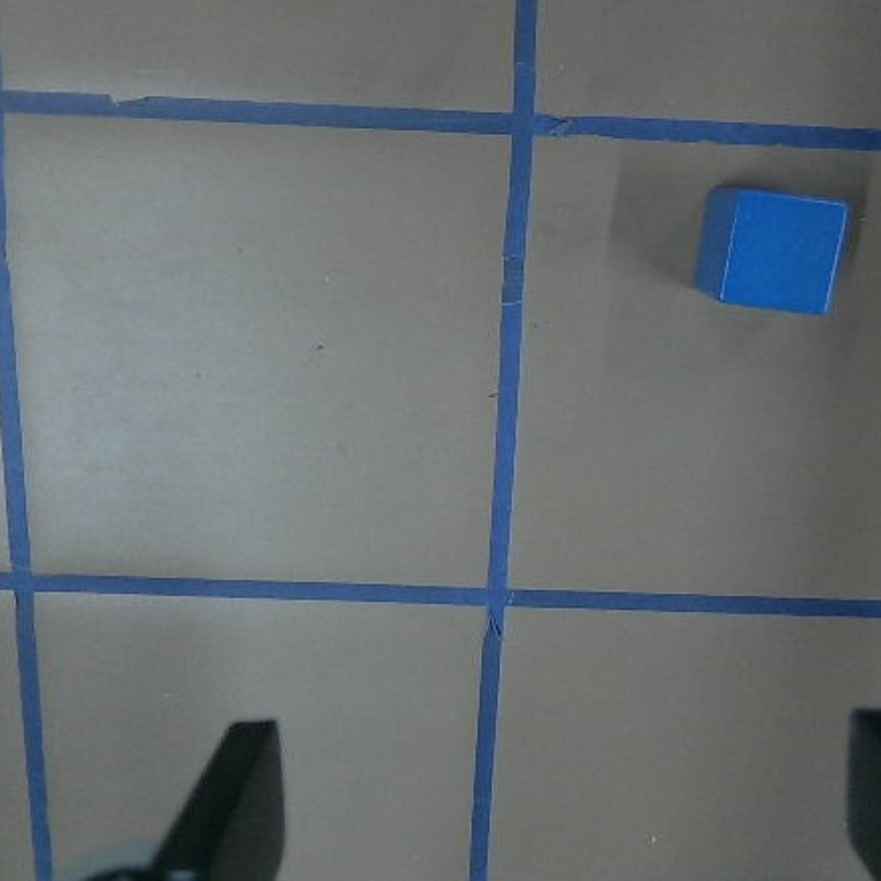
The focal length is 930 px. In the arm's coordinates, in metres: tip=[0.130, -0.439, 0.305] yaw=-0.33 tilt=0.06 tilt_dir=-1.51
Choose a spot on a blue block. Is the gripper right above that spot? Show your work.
Blue block: at (773, 243)
Spot straight below the gripper: (501, 413)
Error right in the picture ≈ 0.118 m
Error up in the picture ≈ 0.081 m
Picture right, in the arm's axes = (cos(yaw), sin(yaw)) = (cos(-0.33), sin(-0.33)) = (0.946, -0.324)
Picture up, in the arm's axes = (-sin(yaw), cos(yaw)) = (0.324, 0.946)
Move = error right × picture right + error up × picture up = 0.118 × (0.946, -0.324) + 0.081 × (0.324, 0.946) = (0.138, 0.038) m
Target = tip + move = (0.130, -0.439) + (0.138, 0.038) = (0.268, -0.401) m
Distance to move = √(0.138² + 0.038²) = 0.143 m
Lined up (within 0.02 m)? 0.143 ≥ 0.02, so no
